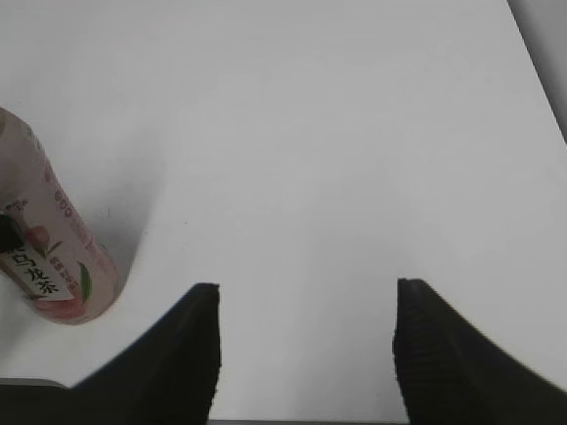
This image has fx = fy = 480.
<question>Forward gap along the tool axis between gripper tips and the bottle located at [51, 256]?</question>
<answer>16.9 cm.</answer>
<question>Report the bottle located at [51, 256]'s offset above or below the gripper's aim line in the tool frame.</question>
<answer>Down by 7.5 cm.</answer>
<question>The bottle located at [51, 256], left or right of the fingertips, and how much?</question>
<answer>Left by 15.9 cm.</answer>
